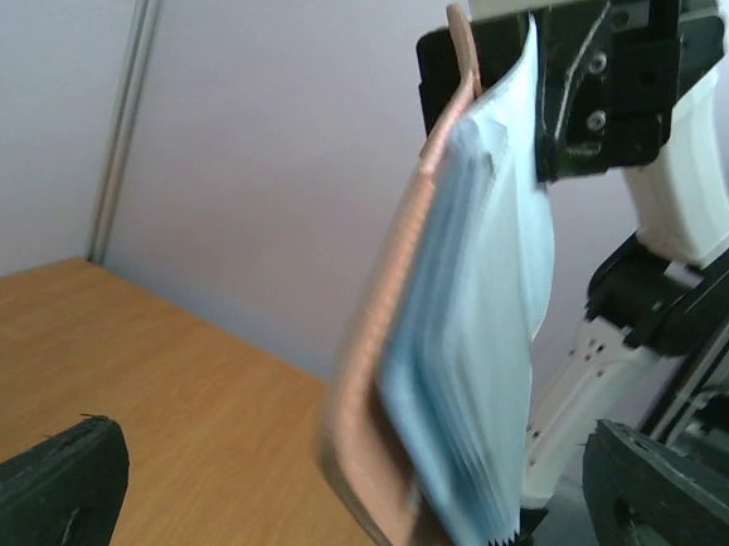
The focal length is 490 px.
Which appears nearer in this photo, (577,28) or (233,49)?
(577,28)

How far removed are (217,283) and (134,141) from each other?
0.953ft

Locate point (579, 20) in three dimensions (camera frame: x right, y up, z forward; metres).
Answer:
(0.076, 0.089, 0.175)

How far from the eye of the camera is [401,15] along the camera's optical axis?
71.5 cm

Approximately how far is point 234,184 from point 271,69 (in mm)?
195

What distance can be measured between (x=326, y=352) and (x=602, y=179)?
1.689ft

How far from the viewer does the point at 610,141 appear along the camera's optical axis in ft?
0.649

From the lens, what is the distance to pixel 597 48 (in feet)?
0.570

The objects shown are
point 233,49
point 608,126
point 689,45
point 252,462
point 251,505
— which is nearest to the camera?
point 608,126

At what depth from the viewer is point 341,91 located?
2.491 ft

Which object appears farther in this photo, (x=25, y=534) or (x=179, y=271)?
(x=179, y=271)

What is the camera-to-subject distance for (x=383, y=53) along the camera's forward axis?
732mm

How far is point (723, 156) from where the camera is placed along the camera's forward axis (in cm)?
65.6

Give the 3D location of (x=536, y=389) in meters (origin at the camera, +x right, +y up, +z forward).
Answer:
(0.278, -0.188, 0.800)

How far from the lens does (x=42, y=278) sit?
2.570 feet

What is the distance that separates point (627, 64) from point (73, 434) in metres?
0.217

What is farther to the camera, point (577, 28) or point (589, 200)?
point (589, 200)

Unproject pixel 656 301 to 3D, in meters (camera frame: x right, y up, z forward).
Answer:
(0.257, -0.025, 0.437)

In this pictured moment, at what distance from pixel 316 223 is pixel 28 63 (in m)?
0.458

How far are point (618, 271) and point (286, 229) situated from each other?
525 mm

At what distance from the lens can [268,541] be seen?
513 mm

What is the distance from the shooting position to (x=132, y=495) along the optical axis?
49.9cm

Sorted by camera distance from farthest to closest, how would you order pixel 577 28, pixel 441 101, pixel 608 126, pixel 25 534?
1. pixel 441 101
2. pixel 608 126
3. pixel 577 28
4. pixel 25 534
